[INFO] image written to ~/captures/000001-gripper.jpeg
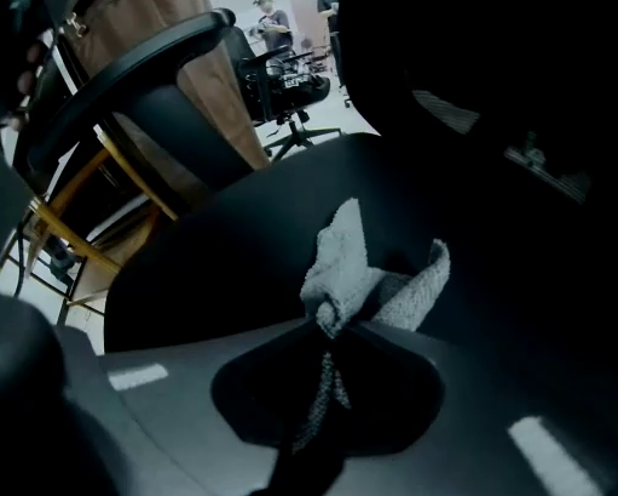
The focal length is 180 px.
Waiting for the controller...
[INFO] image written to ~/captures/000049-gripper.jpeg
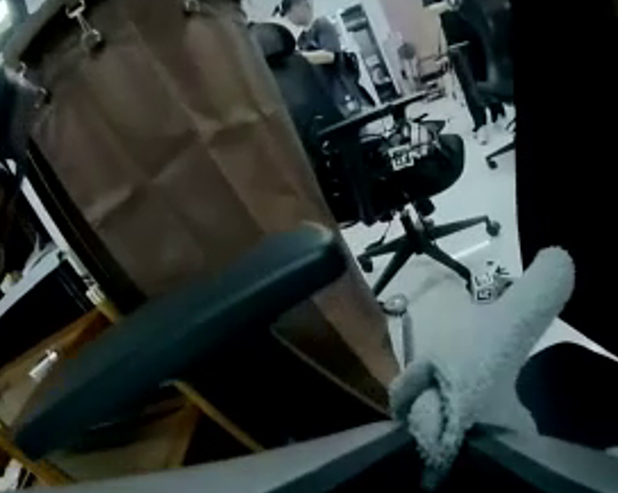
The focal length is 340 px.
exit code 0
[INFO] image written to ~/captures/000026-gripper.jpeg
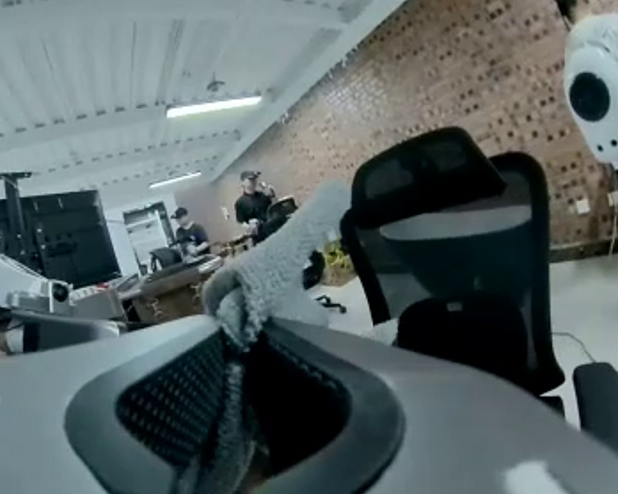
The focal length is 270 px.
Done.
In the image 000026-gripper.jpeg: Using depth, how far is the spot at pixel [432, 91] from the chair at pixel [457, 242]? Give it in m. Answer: approximately 2.094 m
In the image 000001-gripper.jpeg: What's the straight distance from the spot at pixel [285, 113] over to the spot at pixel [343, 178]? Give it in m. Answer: approximately 0.973 m
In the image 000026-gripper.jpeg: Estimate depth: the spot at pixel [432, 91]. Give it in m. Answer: approximately 2.067 m
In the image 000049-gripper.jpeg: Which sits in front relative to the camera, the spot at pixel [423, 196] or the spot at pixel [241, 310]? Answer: the spot at pixel [241, 310]
